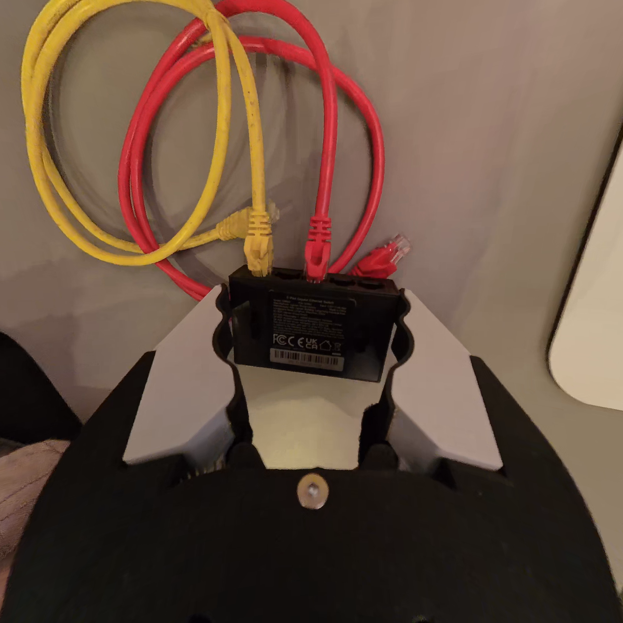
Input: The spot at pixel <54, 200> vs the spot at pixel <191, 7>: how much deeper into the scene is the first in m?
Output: 0.034
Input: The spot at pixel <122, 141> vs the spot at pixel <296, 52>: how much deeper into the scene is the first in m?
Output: 0.032
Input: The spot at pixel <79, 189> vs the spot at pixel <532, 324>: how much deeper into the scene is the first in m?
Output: 0.030
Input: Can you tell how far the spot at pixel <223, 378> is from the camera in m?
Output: 0.078
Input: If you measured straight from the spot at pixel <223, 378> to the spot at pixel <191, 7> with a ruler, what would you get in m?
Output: 0.177
